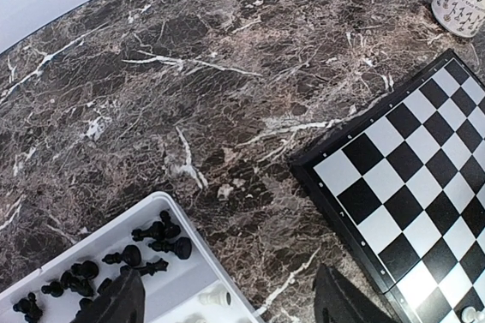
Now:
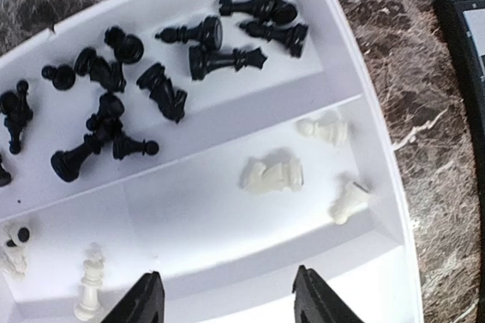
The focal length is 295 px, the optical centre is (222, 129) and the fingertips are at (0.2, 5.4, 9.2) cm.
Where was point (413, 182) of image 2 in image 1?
[303, 309]
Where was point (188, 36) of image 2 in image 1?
[119, 259]
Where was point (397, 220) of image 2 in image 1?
out of view
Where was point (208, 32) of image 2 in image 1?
[128, 257]
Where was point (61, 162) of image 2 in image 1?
out of view
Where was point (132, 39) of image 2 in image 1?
[90, 264]
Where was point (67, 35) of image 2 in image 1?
[51, 269]
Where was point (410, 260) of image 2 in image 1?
out of view
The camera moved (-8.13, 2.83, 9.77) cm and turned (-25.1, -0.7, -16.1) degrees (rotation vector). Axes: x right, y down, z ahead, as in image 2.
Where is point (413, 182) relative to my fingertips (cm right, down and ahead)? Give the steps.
In image 1: (303, 309)
Lens distortion: too large to triangulate
Depth ≈ 15.8 cm
Right of the camera ≈ 12.1 cm
Down from the camera ≈ 3.3 cm
Offset = (right, down, depth) - fingertips = (12.1, 3.3, 15.8) - (0.2, 5.4, 9.2) = (11.9, -2.1, 6.6) cm
Between the fingers? no
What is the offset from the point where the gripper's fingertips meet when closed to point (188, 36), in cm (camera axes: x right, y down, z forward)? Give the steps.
In image 1: (119, 259)
Lens distortion: too large to triangulate
Depth ≈ 15.3 cm
Right of the camera ≈ -1.9 cm
Down from the camera ≈ -5.0 cm
Offset = (right, down, depth) - fingertips = (-1.9, -5.0, 15.3) - (0.2, 5.4, 9.2) = (-2.1, -10.4, 6.1) cm
Between the fingers? no
